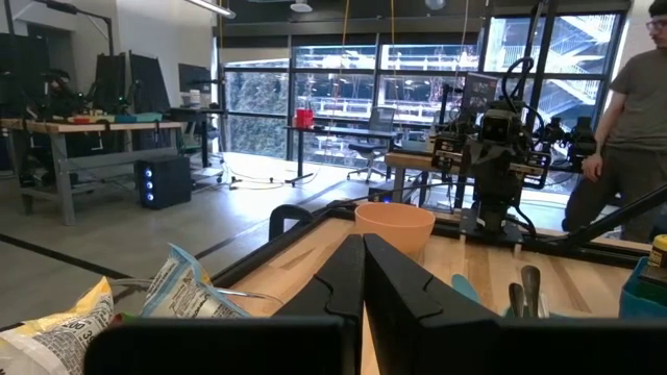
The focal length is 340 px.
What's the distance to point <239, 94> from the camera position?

About 5.61 meters.

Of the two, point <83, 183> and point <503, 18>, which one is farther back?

Point <503, 18>.

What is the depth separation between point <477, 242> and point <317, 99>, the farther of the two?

About 4.46 meters.

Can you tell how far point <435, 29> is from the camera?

About 4.48 meters.

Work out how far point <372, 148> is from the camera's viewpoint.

About 4.73 meters.

